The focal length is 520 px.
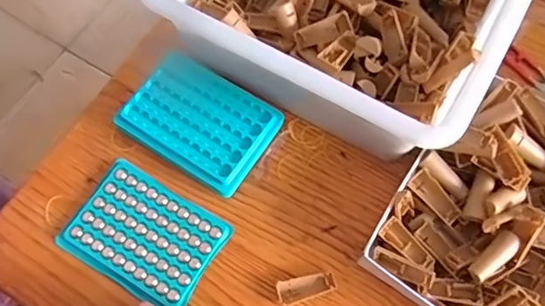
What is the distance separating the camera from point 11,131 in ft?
3.616

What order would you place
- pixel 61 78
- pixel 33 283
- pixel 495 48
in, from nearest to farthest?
pixel 495 48 → pixel 33 283 → pixel 61 78

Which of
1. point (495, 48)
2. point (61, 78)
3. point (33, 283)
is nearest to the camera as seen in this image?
point (495, 48)

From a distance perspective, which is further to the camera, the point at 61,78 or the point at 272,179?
the point at 61,78

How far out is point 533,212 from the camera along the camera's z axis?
0.426m

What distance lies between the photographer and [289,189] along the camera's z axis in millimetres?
477

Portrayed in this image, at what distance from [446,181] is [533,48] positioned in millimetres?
197

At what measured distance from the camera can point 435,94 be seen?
1.400 feet

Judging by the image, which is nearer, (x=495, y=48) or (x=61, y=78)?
(x=495, y=48)

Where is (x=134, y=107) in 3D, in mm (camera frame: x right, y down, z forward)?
(-127, -42, 476)

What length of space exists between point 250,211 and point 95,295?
0.515 feet

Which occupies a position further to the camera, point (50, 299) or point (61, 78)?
point (61, 78)

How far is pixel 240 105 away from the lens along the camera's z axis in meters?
0.480

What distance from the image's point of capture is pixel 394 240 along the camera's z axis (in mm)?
430

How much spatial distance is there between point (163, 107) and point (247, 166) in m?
0.095

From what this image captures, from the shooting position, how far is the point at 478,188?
44.0 cm

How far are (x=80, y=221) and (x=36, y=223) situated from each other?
0.042m

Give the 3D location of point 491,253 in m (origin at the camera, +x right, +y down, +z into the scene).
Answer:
(0.177, 0.081, 0.419)

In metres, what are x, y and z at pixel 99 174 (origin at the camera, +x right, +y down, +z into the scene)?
(-0.160, 0.020, 0.478)

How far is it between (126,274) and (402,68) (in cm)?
28.9

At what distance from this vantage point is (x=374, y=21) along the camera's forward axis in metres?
0.469

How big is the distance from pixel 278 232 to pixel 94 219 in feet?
0.534

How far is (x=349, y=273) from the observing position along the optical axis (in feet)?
1.469
